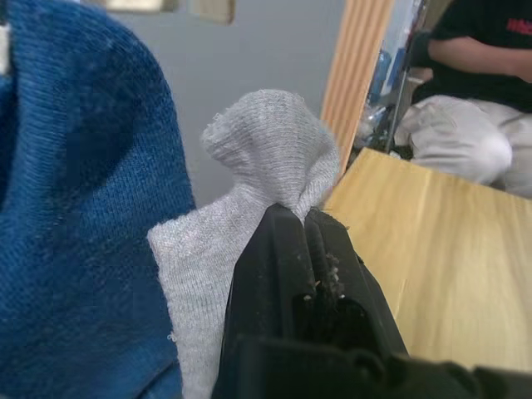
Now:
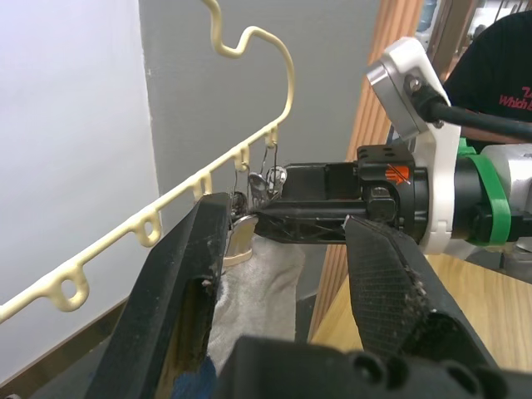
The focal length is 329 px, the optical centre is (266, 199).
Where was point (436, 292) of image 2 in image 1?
on the gripper
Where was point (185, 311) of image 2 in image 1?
on the gripper
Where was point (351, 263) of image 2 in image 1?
on the gripper
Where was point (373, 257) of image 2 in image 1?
on the gripper
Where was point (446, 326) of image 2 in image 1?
on the gripper
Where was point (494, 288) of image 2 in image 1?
[479, 200]
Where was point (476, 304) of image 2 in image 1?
[459, 217]
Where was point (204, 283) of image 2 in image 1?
on the gripper
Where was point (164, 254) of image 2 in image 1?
on the gripper
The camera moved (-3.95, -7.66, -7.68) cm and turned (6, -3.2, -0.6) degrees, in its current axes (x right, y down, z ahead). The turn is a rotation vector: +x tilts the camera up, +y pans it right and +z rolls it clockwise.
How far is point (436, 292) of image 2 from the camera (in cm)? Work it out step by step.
In image 1: it moves with the camera, so can't triangulate
Depth ≈ 6.6 cm
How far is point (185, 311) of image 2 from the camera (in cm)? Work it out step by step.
In image 1: it moves with the camera, so can't triangulate
Depth ≈ 6.4 cm
